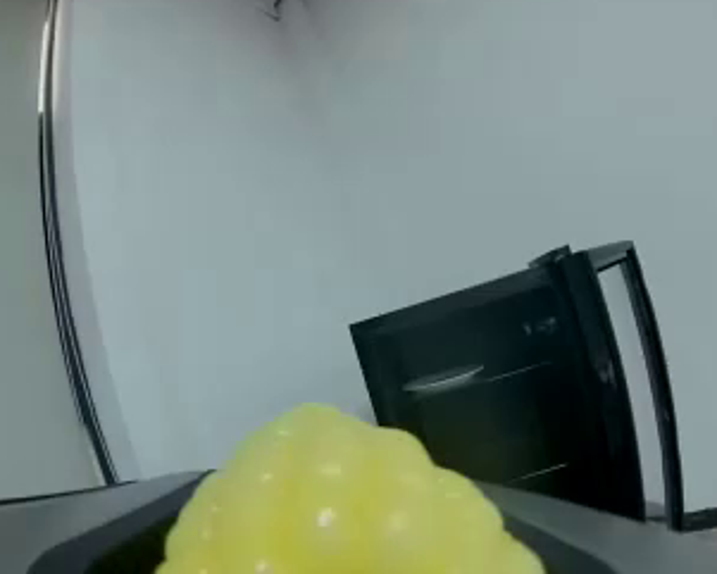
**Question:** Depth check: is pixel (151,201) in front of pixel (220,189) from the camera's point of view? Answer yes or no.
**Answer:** yes

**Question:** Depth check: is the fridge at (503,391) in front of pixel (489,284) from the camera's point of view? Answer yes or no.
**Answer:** no

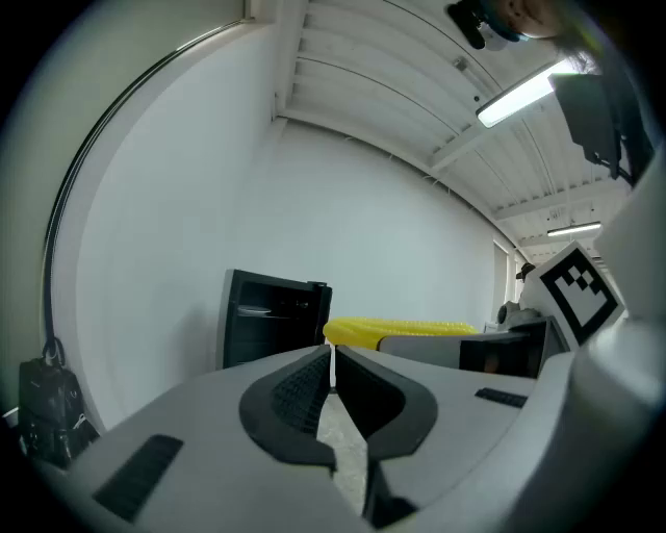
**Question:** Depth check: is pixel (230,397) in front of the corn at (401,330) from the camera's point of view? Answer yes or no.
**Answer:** yes

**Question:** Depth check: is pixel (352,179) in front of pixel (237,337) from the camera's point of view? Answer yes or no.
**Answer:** no

